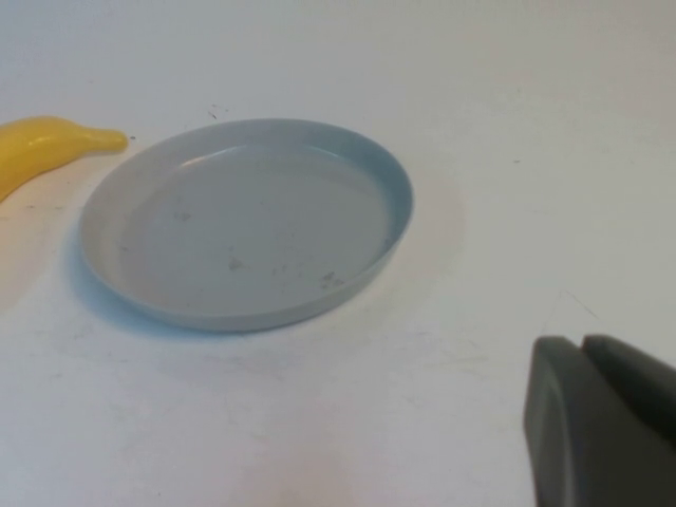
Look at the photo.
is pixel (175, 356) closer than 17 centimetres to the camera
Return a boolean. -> False
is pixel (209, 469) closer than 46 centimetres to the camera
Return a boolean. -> True
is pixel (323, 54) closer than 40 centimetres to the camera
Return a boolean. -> False
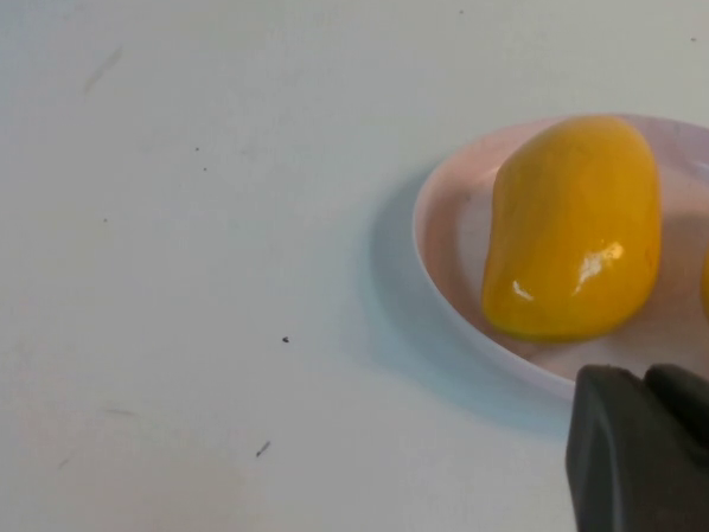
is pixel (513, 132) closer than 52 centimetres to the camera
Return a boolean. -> True
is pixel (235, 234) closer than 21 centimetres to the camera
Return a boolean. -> False
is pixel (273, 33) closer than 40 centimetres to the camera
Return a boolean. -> False
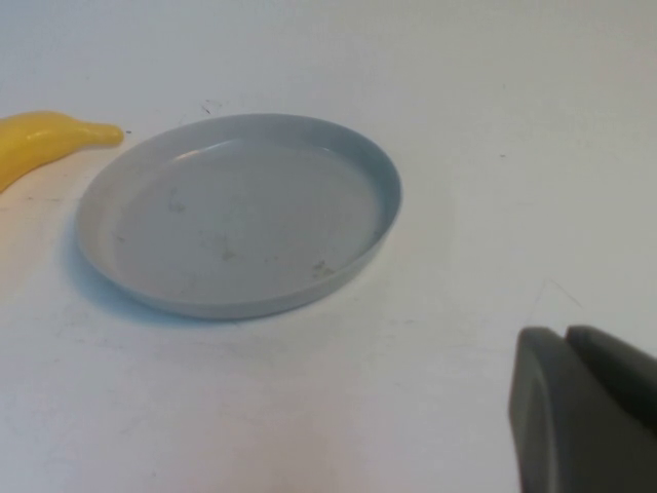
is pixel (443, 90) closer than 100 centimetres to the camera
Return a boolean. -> True
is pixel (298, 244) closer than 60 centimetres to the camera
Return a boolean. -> True
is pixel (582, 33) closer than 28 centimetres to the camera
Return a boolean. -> False
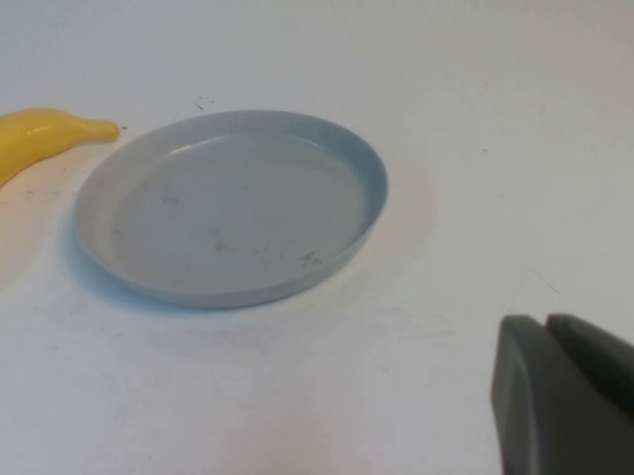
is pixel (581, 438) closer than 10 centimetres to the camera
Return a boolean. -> True
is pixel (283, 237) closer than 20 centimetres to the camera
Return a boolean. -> False
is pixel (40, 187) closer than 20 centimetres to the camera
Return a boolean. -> False
